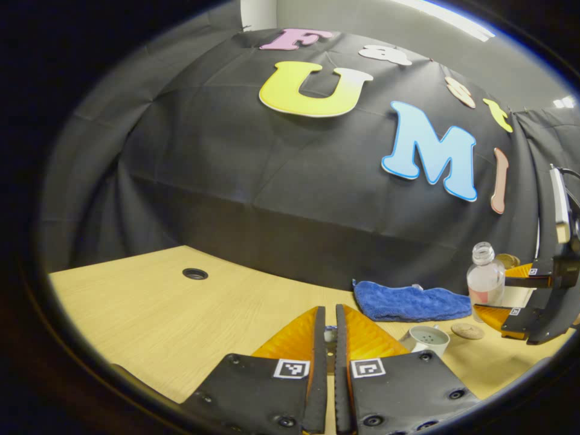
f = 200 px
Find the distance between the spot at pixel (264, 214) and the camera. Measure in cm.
49.0 cm
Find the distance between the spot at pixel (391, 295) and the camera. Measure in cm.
39.5 cm
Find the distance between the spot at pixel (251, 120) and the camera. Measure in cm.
47.2 cm
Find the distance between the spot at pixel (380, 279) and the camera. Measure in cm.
47.0 cm
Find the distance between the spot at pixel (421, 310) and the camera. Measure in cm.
31.0 cm
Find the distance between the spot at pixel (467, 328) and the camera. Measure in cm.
20.8 cm
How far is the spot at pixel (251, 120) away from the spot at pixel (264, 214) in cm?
30.2 cm
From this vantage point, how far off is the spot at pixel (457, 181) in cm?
43.0 cm
